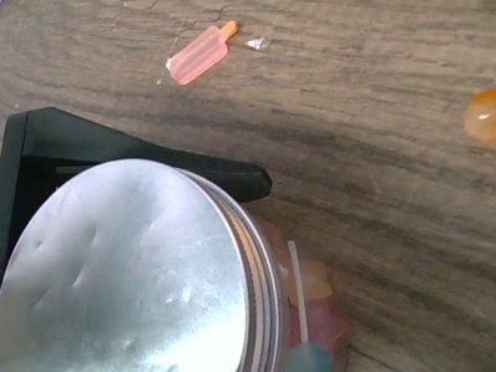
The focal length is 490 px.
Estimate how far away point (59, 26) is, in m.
0.28
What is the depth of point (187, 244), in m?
0.11
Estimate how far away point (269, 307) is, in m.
0.11
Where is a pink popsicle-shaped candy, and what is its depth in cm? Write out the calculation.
Pixel: (206, 50)
Edge pixels: (172, 77), (237, 25)
Apparent size = sqrt((237 - 172)^2 + (77 - 25)^2) = 83 px
Physical size: about 3.6 cm
Depth = focal length * physical size / apparent size = 490 * 3.6 / 83 = 21.3 cm
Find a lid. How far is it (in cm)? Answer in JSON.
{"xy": [124, 305], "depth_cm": 11.3}
